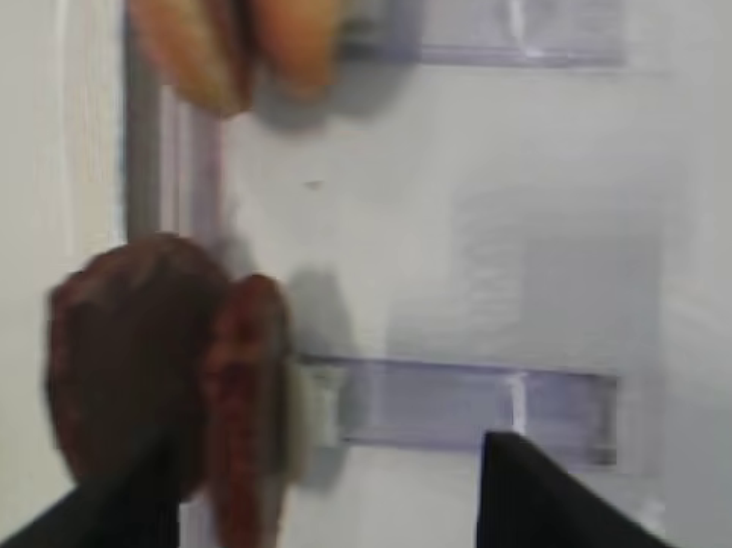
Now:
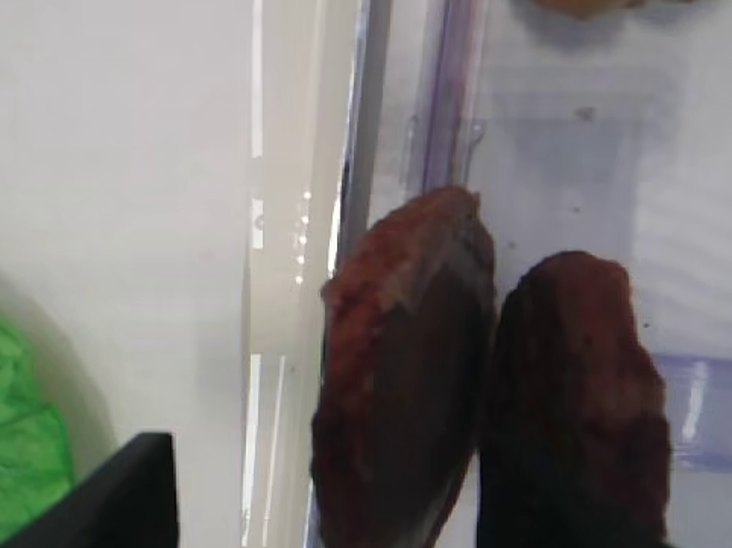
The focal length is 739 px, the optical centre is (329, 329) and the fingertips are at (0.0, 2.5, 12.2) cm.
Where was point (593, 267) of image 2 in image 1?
[252, 278]
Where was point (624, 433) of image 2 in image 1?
[225, 374]
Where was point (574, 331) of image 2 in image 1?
[221, 316]
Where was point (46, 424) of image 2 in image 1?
out of view
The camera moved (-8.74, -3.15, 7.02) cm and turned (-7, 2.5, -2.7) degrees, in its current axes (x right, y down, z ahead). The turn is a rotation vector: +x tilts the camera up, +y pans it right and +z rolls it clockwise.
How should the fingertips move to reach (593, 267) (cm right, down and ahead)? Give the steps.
Same point in image 1: (252, 278)
Lens distortion: small
Without the rotation = (252, 278) rotated by (7, -2.5, 2.7) degrees = (222, 181)
Disparity in x = 222 - 593 = -371 px
Pixels from centre = 222 - 329 = -107 px
Depth = (focal length * move right - pixels from centre * move ahead) / disparity = (739 * (-8.74) - (-107) * 7.02) / (-371) = (-6458.86 - (-751.14)) / (-371) = -5707.72 / (-371) = 15.4 cm
Right of the camera = (x - centre x) * depth / focal length = (593 - 329) * 15.4 / 739 = 5.5 cm
Down from the camera = (y - centre y) * depth / focal length = (267 - 329) * 15.4 / 739 = -1.3 cm
Offset = (right, down, depth) - fingertips = (5.5, -1.3, 15.4) - (0.0, 2.5, 12.2) = (5.5, -3.8, 3.2) cm
Would closing now pinch that exact spot? no
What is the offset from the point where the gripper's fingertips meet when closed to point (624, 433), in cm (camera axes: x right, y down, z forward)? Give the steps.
Same point in image 1: (225, 374)
Lens distortion: small
Without the rotation = (225, 374) rotated by (7, -2.5, 2.7) degrees = (192, 278)
Disparity in x = 192 - 624 = -432 px
Pixels from centre = 192 - 329 = -137 px
Depth = (focal length * move right - pixels from centre * move ahead) / disparity = (739 * (-8.74) - (-137) * 7.02) / (-432) = (-6458.86 - (-961.74)) / (-432) = -5497.12 / (-432) = 12.7 cm
Right of the camera = (x - centre x) * depth / focal length = (624 - 329) * 12.7 / 739 = 5.1 cm
Down from the camera = (y - centre y) * depth / focal length = (433 - 329) * 12.7 / 739 = 1.8 cm
Offset = (right, down, depth) - fingertips = (5.1, 1.8, 12.7) - (0.0, 2.5, 12.2) = (5.1, -0.7, 0.5) cm
Would closing now pinch that exact spot? no
